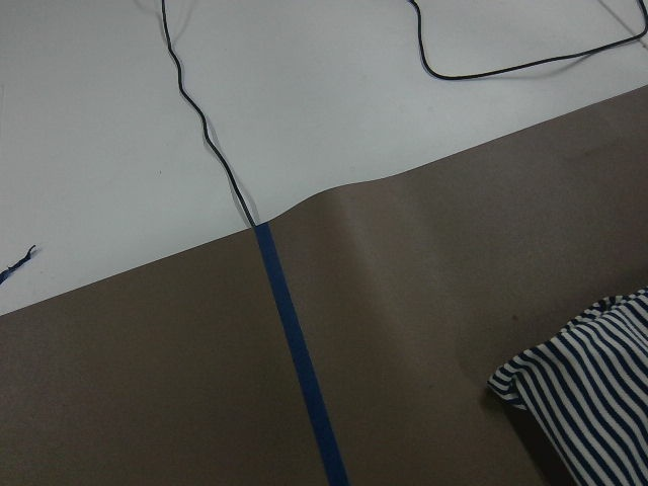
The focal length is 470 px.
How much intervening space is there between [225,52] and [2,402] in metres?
0.430

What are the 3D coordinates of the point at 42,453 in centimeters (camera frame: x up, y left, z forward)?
(-11.8, 16.1, 26.7)

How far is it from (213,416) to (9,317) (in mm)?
162

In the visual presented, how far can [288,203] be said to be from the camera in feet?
1.468

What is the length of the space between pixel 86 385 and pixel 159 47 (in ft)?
1.460

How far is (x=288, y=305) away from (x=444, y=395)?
4.05 inches

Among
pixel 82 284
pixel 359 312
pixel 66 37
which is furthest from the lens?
pixel 66 37

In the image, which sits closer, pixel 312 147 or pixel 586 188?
pixel 586 188

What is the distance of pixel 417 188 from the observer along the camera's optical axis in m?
0.310

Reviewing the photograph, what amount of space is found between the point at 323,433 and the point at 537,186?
199 millimetres

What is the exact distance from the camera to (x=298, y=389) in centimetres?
26.3

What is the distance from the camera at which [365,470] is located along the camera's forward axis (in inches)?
9.42

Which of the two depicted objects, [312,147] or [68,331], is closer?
[68,331]

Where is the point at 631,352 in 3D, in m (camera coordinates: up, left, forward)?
(-0.054, -0.155, 0.237)

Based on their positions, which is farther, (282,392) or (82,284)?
(82,284)

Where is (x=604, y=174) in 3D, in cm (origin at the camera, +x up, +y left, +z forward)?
(4.5, -17.6, 29.6)

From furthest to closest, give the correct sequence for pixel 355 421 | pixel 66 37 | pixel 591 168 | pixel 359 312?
1. pixel 66 37
2. pixel 591 168
3. pixel 359 312
4. pixel 355 421

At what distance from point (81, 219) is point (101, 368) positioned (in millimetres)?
239

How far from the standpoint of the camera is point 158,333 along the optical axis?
0.953 ft

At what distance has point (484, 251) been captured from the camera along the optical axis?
0.284m

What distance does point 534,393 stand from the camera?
9.48 inches

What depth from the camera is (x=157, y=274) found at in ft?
1.014

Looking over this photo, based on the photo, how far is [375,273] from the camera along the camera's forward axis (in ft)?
0.942
